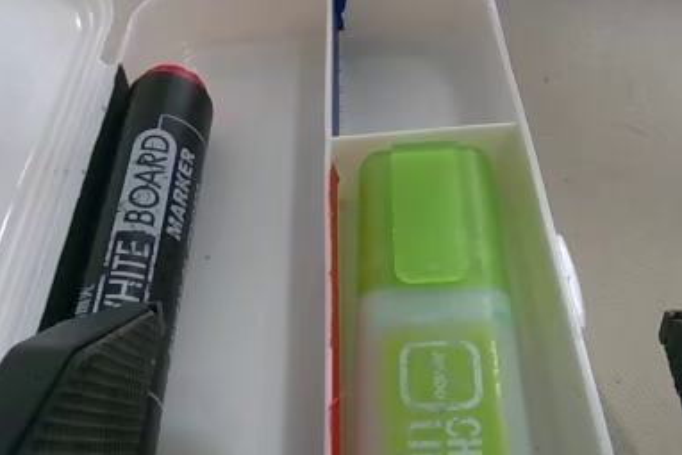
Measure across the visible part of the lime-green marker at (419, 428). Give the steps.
Real size ≈ 2.5 cm
Opposite edges: (354, 430), (525, 427)
Apparent size = √((525 - 354)² + (430 - 427)²) = 171 px
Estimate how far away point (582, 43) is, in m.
0.175
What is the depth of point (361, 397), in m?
0.109
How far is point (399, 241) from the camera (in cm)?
12.3
